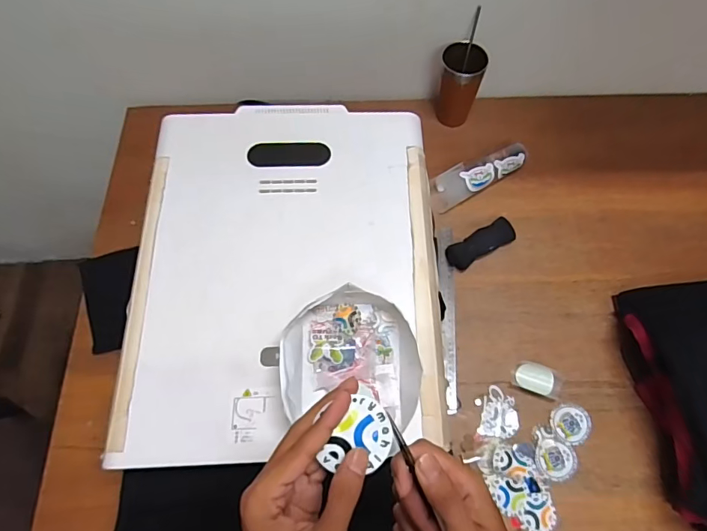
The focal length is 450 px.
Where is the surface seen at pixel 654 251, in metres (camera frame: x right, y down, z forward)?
(0.544, -0.025, 0.789)

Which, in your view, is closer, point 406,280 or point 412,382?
point 412,382

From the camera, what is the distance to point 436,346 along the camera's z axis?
0.580 meters

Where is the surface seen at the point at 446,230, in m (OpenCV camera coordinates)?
(0.170, -0.063, 0.813)

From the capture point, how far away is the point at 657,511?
63.4 cm

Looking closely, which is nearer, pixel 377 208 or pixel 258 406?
pixel 258 406

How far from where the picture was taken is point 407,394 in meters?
0.547

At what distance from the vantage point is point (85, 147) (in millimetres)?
1696

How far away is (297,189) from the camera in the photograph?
665 mm

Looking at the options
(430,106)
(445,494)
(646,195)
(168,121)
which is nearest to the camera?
(445,494)

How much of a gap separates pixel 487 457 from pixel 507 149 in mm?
541

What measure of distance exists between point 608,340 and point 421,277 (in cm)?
37.5

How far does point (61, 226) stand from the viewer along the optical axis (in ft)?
5.651

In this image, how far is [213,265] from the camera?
2.044 feet

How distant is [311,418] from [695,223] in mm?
813

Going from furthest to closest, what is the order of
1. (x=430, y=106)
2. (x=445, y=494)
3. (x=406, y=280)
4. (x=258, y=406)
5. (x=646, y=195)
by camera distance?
1. (x=430, y=106)
2. (x=646, y=195)
3. (x=406, y=280)
4. (x=258, y=406)
5. (x=445, y=494)

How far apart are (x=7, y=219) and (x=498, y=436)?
180.6 cm

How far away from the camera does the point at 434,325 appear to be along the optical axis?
1.938ft

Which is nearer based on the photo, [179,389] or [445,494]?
[445,494]

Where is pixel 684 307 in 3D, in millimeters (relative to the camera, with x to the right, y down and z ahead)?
(487, 62, 640)

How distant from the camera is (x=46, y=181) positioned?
65.94 inches

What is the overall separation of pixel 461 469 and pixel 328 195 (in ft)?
1.386
